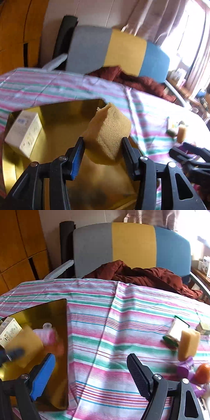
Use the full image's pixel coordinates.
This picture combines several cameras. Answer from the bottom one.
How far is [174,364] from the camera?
189mm

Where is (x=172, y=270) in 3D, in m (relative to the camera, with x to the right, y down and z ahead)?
(0.613, -0.410, 0.770)

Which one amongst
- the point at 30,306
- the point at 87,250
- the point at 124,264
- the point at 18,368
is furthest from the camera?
the point at 87,250

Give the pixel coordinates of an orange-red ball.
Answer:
[203, 373]

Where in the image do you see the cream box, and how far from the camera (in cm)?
(7,332), 22.4 cm

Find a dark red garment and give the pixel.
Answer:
(143, 274)

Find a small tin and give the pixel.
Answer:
(204, 328)

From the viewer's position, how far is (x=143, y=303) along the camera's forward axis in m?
0.34

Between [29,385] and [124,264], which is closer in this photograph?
[29,385]

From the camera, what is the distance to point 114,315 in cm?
31.0

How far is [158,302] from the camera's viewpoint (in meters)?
0.35

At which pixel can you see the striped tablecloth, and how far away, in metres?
[108, 311], 0.318 metres

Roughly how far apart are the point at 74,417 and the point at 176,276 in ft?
2.31

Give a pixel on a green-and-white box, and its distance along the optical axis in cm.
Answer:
[177,329], 24.0 cm

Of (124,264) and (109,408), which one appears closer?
(109,408)

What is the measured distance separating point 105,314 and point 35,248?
1283 millimetres

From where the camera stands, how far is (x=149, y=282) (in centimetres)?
50.8

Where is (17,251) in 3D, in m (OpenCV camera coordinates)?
(-0.833, -0.678, 0.670)

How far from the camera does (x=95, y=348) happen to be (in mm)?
231

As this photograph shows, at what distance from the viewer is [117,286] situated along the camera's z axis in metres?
0.42

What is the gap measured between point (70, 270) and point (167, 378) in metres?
1.12

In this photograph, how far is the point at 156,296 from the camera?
381 millimetres

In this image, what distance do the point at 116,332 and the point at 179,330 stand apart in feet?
0.59
